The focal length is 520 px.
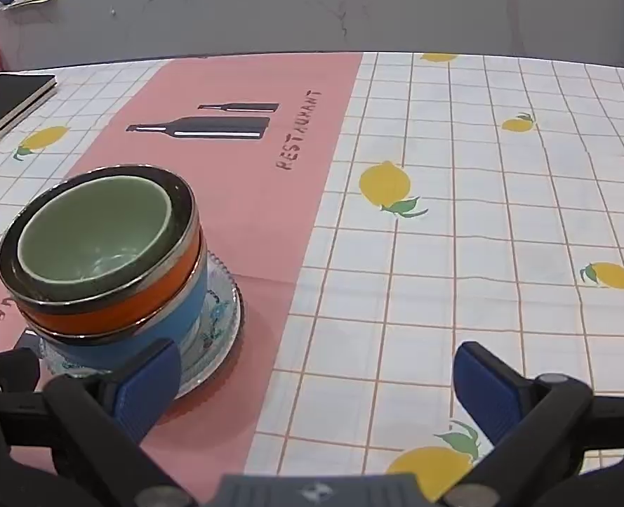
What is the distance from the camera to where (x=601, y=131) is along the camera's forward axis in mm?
549

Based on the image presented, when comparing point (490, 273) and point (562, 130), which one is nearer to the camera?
point (490, 273)

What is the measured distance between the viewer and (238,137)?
0.584 metres

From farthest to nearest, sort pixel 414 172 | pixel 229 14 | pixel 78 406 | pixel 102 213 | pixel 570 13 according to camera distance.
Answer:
pixel 229 14 > pixel 570 13 > pixel 414 172 > pixel 102 213 > pixel 78 406

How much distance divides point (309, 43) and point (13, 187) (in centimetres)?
137.7

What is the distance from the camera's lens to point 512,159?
20.38 inches

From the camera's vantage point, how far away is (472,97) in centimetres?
61.6

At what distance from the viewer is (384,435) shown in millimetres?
321

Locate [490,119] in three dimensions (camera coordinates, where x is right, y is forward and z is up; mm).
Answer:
(210, 577, 155)

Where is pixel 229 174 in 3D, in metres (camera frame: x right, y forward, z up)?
(-0.086, 0.536, 0.081)

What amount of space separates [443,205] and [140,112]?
0.419m

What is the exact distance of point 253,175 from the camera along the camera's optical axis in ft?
1.740

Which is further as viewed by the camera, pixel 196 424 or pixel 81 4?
pixel 81 4

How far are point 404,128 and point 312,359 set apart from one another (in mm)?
314

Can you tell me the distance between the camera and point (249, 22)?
1.693 metres

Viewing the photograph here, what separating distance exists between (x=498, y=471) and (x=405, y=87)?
25.04 inches

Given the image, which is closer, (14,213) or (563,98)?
(14,213)

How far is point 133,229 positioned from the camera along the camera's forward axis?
30.6 cm

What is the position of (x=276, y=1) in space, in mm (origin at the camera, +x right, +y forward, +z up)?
(-121, 1631, 847)

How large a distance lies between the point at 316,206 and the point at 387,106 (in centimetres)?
20.3

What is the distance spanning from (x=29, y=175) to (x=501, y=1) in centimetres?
152.2

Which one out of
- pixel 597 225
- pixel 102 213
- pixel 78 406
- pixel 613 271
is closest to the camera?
pixel 78 406

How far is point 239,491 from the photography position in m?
0.058
